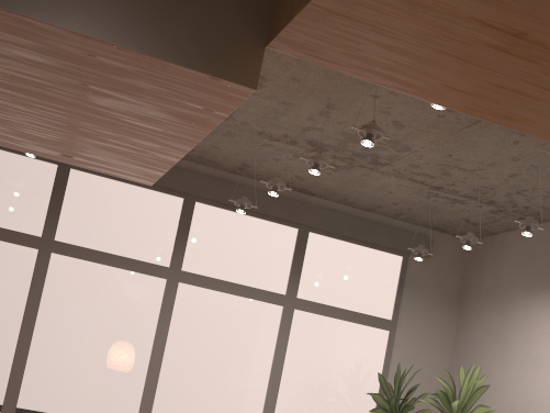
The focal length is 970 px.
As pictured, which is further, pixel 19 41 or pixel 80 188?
pixel 80 188

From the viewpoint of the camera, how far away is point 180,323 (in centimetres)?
801

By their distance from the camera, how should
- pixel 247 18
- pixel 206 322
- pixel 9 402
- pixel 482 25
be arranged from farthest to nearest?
pixel 206 322 > pixel 9 402 > pixel 247 18 > pixel 482 25

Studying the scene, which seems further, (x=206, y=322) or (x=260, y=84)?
(x=206, y=322)

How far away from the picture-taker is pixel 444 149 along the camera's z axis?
6.52 meters

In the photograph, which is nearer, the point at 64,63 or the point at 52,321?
the point at 64,63

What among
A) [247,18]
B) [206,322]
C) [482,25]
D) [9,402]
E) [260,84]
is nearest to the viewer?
[482,25]

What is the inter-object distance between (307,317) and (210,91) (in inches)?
185

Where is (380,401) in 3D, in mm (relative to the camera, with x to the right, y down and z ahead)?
(870, 1617, 7915)

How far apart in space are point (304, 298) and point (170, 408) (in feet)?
4.84

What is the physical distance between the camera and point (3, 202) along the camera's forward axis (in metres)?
7.74

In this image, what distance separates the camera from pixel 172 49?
3697 mm

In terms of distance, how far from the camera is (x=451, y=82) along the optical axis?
3.74 meters

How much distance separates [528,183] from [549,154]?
0.73m

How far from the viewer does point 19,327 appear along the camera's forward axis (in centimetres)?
763

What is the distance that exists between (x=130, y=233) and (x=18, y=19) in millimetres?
4499

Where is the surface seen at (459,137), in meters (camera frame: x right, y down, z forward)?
(1.18, -0.44, 6.22)

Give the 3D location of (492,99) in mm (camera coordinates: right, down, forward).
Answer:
(855, -421, 3815)

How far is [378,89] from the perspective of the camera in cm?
570

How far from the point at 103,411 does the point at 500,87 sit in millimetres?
5043

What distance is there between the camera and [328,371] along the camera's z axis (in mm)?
8326

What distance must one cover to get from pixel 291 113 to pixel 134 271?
2.25 meters

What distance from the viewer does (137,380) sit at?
7831mm
